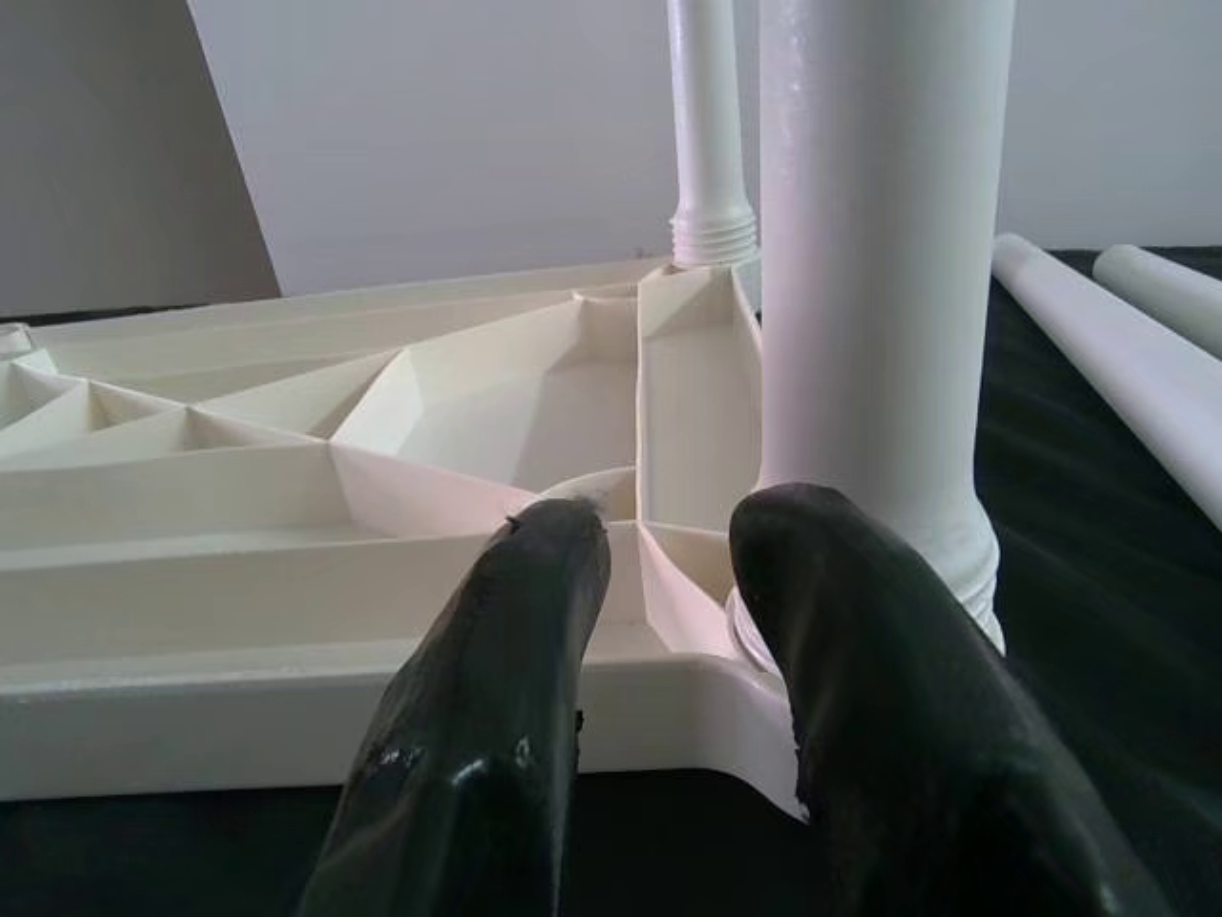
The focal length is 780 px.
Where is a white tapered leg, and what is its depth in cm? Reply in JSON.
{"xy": [881, 90], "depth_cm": 10.0}
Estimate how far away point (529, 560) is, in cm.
7.6
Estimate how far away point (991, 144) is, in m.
0.106
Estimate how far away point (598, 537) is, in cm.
9.0
